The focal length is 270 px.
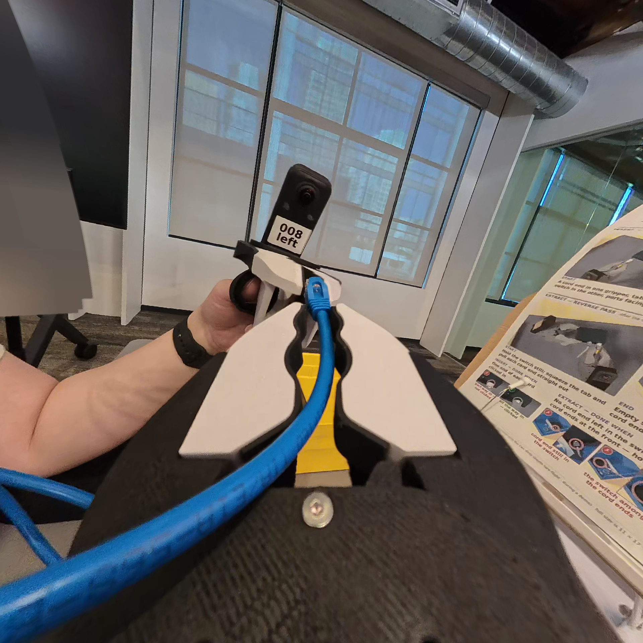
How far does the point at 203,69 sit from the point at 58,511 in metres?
3.105

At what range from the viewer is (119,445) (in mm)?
349

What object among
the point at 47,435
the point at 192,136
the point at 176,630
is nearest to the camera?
the point at 176,630

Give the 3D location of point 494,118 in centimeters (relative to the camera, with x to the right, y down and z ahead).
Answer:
(190.8, -223.6, 296.9)

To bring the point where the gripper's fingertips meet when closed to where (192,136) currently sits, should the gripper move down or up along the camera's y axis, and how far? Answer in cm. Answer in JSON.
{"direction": "up", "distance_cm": 161.9}

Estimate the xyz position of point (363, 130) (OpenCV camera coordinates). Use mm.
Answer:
(431, -1941, 2746)

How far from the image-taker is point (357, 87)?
2.591 meters

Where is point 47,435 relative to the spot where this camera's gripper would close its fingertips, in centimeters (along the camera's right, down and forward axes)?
(-27.9, 12.4, 13.1)

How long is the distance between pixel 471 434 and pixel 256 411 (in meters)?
0.056

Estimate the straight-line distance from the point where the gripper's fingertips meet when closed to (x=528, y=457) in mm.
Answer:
332

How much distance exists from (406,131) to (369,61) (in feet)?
2.302

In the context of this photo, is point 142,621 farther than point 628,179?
No

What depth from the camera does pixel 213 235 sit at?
8.721 feet

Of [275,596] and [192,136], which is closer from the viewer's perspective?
[275,596]

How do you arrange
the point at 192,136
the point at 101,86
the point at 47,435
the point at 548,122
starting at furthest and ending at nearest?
1. the point at 548,122
2. the point at 192,136
3. the point at 101,86
4. the point at 47,435

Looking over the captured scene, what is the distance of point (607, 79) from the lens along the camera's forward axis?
2224mm

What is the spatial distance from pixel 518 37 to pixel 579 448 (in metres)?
3.163

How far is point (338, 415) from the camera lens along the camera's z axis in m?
0.073

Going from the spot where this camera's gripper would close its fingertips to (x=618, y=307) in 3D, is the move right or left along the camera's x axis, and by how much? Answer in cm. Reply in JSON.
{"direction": "right", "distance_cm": 34.2}

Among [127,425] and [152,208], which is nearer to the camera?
[127,425]

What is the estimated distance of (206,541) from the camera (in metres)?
0.047

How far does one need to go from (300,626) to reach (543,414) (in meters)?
0.394

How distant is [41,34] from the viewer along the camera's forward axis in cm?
92.7

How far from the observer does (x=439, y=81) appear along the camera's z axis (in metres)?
2.707

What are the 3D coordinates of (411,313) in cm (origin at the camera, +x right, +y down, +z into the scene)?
(118.5, -9.9, 355.6)

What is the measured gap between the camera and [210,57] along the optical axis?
87.87 inches

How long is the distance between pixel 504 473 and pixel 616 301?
40.0 centimetres
